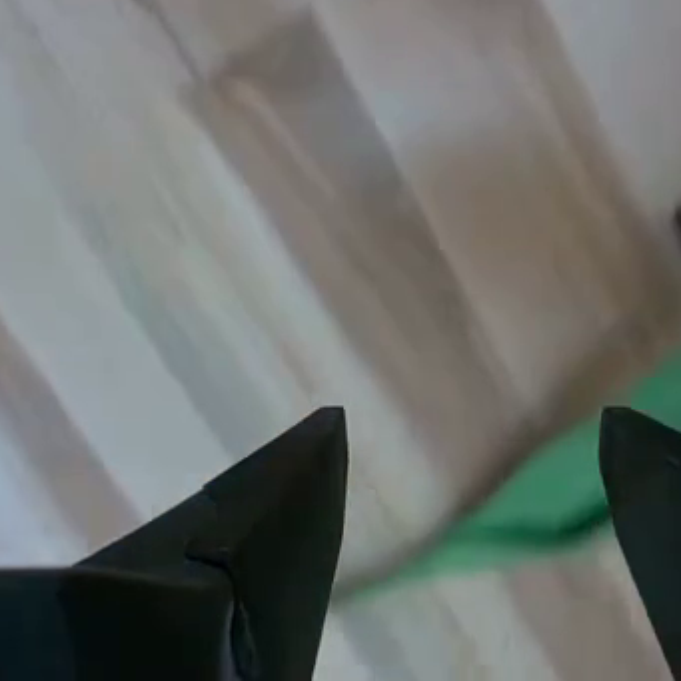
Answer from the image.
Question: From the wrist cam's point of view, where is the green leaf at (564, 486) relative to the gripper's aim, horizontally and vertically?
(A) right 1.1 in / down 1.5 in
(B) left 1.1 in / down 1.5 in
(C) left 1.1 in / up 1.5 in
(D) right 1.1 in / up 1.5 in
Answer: A

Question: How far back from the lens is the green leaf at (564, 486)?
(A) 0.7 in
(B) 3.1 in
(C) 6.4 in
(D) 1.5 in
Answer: C

